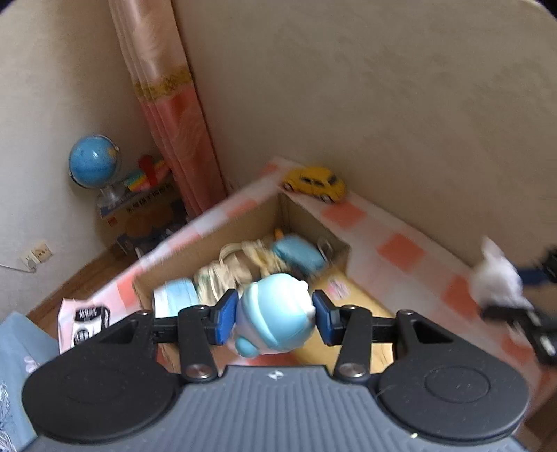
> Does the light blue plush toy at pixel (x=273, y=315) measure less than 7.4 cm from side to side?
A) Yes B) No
A
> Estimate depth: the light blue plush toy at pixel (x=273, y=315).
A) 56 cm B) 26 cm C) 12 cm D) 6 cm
C
